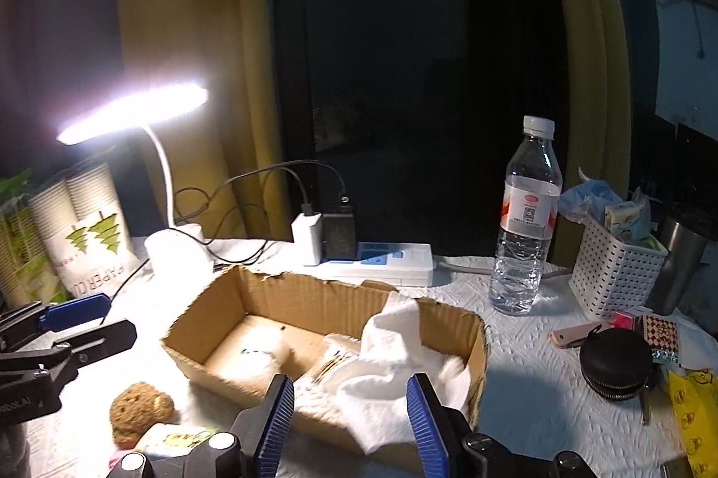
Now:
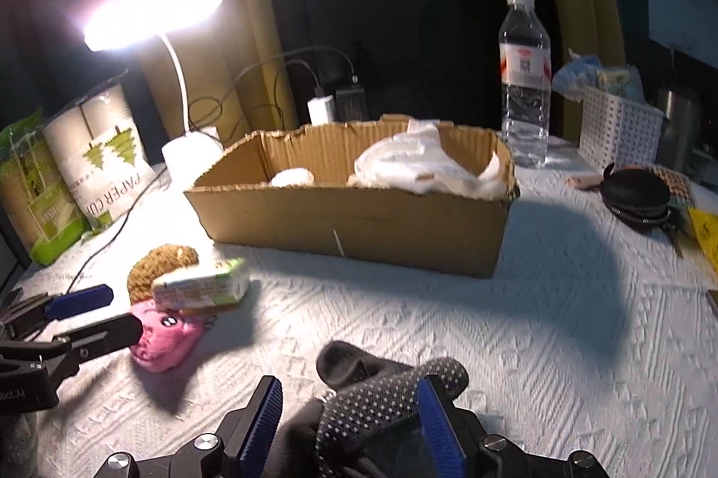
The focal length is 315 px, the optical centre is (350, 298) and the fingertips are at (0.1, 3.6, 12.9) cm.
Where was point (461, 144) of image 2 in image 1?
[441, 321]
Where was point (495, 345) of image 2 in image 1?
out of view
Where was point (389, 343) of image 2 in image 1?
out of view
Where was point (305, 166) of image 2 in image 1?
[282, 312]
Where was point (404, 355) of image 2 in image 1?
out of view
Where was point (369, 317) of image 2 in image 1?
out of view
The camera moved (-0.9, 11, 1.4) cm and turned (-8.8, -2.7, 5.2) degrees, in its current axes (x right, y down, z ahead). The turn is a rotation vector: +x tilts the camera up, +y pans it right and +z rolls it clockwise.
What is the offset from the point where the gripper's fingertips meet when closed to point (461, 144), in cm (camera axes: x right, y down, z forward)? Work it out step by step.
Same point in image 1: (441, 321)
Lens distortion: too large to triangulate
Depth by eye ≈ 24.7 cm
Right of the camera ≈ 10.0 cm
Down from the camera ≈ -13.9 cm
From the fingertips = (right, down, depth) - fingertips = (10.0, -13.9, 24.7) - (0.1, 3.6, 12.9) = (9.9, -17.5, 11.8) cm
Between the fingers? no
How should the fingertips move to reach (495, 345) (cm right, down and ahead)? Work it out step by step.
Same point in image 1: out of view, so can't triangulate
Depth by eye ≈ 16.7 cm
Right of the camera ≈ 8.4 cm
Down from the camera ≈ 2.7 cm
From the fingertips = (right, down, depth) - fingertips = (8.4, 2.7, 16.7) - (0.1, 3.6, 12.9) = (8.3, -0.9, 3.8) cm
Between the fingers? no
